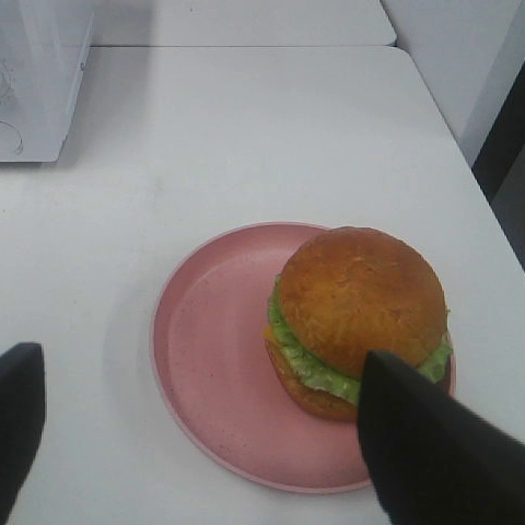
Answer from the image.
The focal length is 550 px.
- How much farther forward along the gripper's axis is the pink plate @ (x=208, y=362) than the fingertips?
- In the gripper's forward direction, the gap from the tips to the pink plate @ (x=208, y=362) measures 23.2 centimetres.
